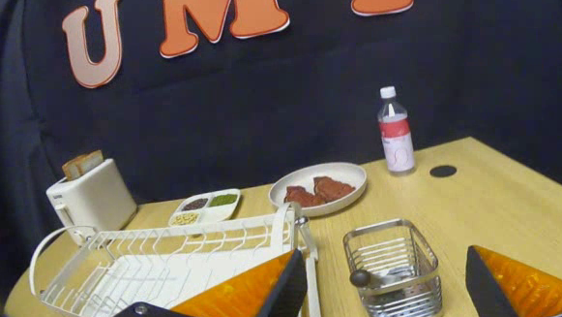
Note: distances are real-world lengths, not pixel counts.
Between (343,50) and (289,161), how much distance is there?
32.7 centimetres

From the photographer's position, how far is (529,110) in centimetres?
62.3

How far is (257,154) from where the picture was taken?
787 millimetres

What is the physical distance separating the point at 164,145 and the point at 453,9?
0.83 metres

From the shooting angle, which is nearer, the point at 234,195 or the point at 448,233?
the point at 448,233

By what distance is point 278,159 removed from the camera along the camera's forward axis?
78.3 cm

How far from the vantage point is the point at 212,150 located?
0.80 metres

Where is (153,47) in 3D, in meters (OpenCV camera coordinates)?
(-0.352, -0.304, 0.730)

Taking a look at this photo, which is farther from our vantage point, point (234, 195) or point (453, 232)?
point (234, 195)

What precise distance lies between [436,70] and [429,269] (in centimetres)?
60.1

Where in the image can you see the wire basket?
(394,275)

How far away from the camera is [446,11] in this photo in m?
0.59

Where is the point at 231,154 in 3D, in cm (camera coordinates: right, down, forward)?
(-12.6, -0.9, 79.8)

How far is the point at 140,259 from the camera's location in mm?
498

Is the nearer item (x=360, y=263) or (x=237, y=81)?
(x=360, y=263)

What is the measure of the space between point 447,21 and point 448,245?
59.2 cm

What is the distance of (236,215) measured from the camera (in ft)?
2.02

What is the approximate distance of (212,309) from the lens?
10.4 centimetres
